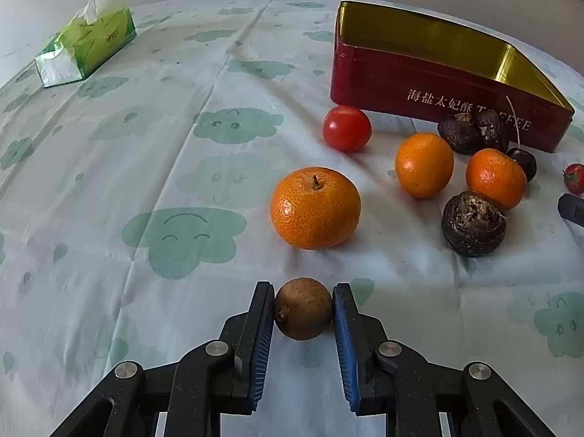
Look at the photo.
Operator: Seen from behind a backlit sign showing this photo, does the red tomato at column 346, row 127 appear to the left or right of the green tissue pack?
A: right
B: left
Robot: B: left
Operator: Scanning the image like a line of English text, which would you come to first, the red tomato at column 346, row 127 or the green tissue pack?
A: the green tissue pack
B: the red tomato
Robot: A: the green tissue pack
